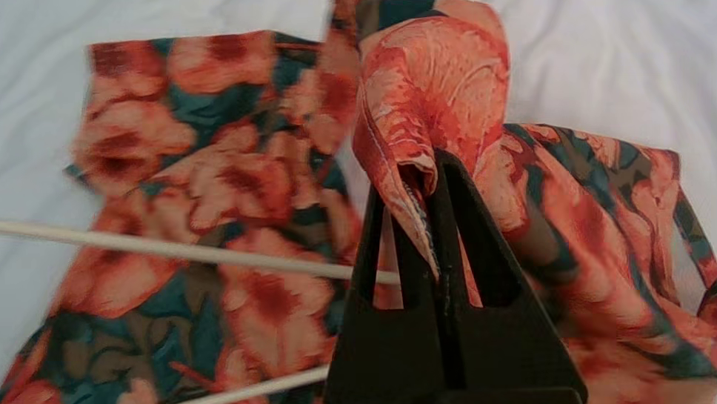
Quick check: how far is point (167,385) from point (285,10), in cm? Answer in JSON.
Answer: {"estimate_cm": 34.8}
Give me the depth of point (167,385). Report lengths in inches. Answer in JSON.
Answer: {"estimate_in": 14.2}
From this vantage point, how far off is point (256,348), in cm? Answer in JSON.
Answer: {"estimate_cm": 36.4}
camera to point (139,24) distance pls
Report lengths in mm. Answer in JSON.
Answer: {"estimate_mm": 478}
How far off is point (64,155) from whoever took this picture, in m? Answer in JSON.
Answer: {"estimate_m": 0.437}
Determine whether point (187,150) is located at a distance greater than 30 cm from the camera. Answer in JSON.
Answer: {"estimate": true}
